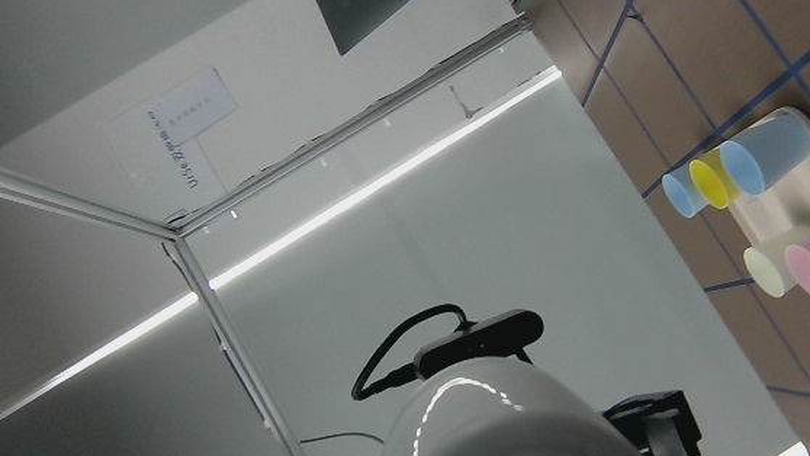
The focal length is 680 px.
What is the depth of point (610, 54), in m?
1.189
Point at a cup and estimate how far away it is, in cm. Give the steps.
Location: (775, 144)
Edge pixels: (730, 176), (807, 125)
Size in the image = sqrt((807 - 730)^2 + (176 - 125)^2) = 92 px
Physical size: about 10.4 cm
Depth = focal length * physical size / size in the image = 680 * 10.4 / 92 = 76.9 cm
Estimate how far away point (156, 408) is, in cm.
262.2
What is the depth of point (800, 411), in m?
1.323
